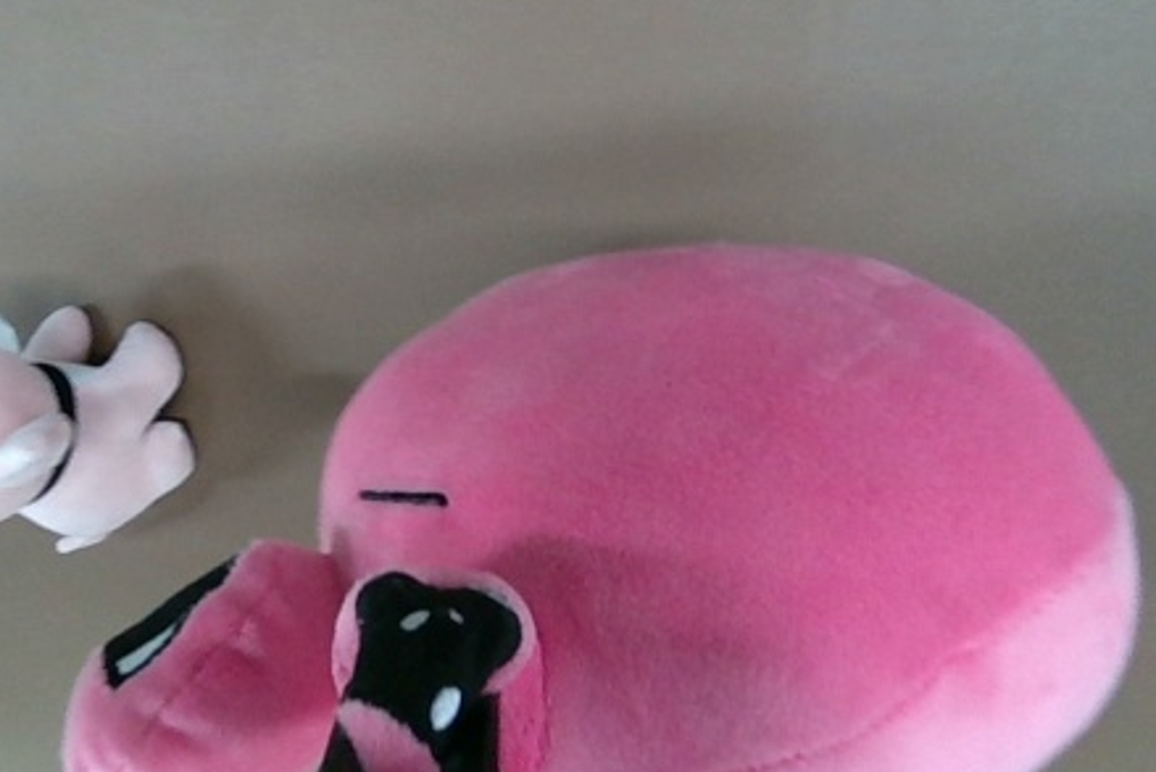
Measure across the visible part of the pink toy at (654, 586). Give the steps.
Actual size ≈ 20.0 cm
Endpoints: (66, 732), (1109, 474)
Size in pixels = sqrt((1109 - 66)^2 + (732 - 474)^2) = 1074 px
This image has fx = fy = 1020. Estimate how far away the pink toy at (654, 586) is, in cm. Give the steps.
Distance from the camera = focal length * actual size / size in pixels = 1020 * 20.0 / 1074 = 19.0 cm
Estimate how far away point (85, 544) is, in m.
0.58
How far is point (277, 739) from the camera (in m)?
0.18
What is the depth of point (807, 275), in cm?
23.4
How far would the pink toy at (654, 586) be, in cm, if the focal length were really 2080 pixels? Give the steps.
Distance from the camera = focal length * actual size / size in pixels = 2080 * 20.0 / 1074 = 38.7 cm
